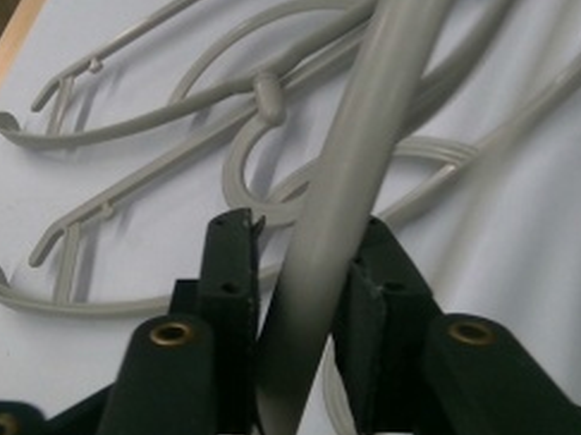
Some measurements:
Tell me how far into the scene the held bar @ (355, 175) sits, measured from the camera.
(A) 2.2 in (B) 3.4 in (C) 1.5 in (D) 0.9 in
B
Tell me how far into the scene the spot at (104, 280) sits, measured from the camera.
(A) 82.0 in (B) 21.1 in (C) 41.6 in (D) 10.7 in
D
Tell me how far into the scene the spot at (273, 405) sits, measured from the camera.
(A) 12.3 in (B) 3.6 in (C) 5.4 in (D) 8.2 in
B
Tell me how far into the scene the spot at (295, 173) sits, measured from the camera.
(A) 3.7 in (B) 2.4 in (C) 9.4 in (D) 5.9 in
C
